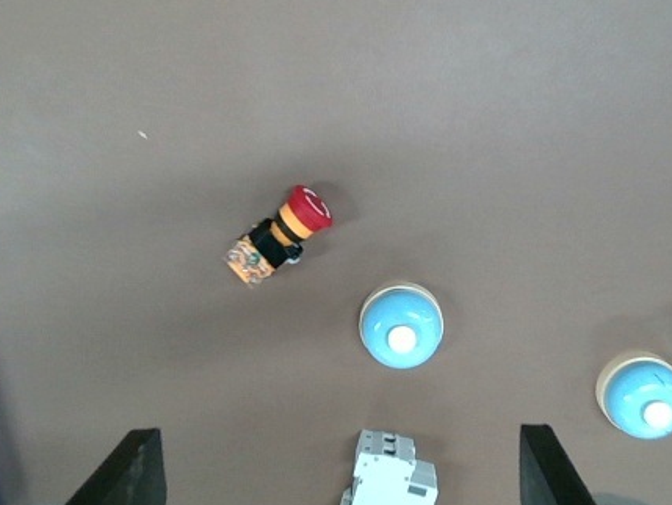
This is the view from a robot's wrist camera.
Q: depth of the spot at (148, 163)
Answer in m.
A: It's 0.462 m away.
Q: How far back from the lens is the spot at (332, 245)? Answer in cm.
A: 46.3 cm or so.
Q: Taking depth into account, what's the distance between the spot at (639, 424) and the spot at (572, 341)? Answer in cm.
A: That's roughly 7.5 cm.
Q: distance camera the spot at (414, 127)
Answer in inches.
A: 17.2 in from the camera.
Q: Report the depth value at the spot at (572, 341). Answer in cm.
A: Looks like 46.2 cm.
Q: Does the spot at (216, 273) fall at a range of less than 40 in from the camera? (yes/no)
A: yes
